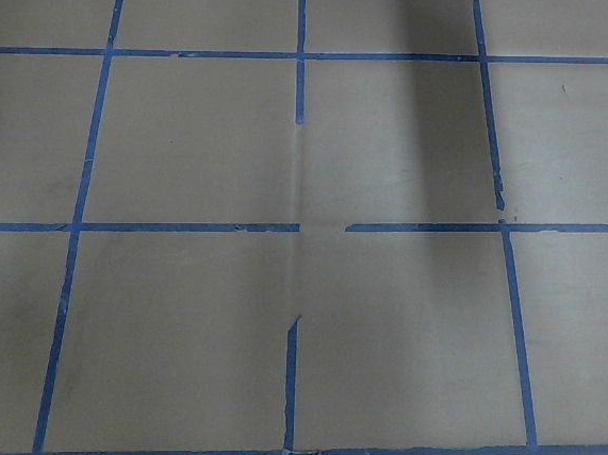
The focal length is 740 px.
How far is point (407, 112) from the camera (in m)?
0.938
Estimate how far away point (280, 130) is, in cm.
91.4
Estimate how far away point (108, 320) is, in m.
0.794
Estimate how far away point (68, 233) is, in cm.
83.5
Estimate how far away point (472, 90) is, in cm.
95.2
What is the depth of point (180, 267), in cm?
82.7
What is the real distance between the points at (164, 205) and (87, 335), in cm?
16.2
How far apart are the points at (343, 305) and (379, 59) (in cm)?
33.2
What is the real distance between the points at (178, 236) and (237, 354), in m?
0.151
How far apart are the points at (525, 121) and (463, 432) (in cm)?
38.1
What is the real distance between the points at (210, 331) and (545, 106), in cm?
49.1
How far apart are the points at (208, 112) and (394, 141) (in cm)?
23.5
